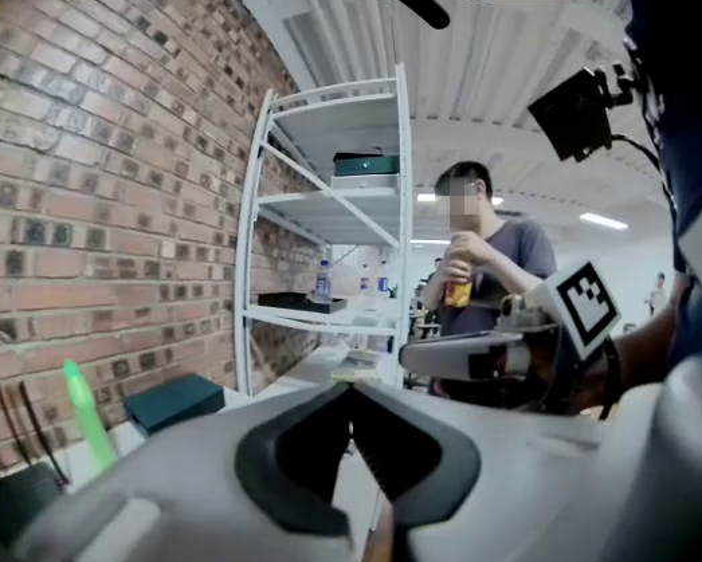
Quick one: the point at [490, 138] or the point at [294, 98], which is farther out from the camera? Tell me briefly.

The point at [490, 138] is further away.

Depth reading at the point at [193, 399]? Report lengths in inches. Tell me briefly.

Its depth is about 14.7in.

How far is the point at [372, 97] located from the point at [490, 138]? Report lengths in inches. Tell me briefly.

roughly 81.6in

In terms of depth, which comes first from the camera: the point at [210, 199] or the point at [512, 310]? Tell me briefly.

The point at [512, 310] sits closer.

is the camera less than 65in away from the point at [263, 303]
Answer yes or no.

yes

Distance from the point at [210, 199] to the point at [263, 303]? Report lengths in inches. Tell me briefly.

That's roughly 16.1in.

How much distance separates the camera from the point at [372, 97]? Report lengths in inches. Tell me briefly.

That's 23.7in.

